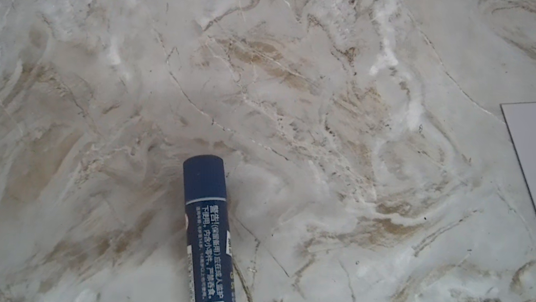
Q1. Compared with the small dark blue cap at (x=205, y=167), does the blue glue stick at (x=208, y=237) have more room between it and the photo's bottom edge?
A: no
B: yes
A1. A

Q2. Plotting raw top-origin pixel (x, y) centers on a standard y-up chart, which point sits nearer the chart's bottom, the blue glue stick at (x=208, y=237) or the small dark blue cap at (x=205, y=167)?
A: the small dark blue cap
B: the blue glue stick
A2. A

